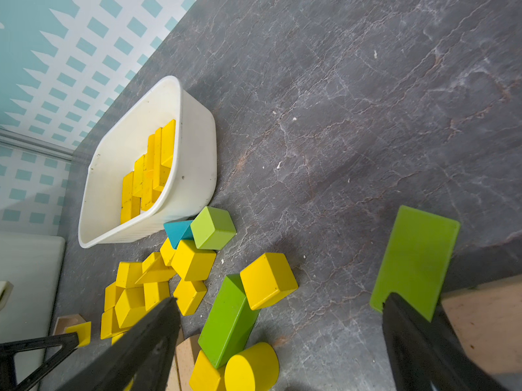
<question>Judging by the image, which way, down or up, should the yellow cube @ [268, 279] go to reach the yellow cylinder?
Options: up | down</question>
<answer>down</answer>
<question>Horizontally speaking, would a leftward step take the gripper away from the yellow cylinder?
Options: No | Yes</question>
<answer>No</answer>
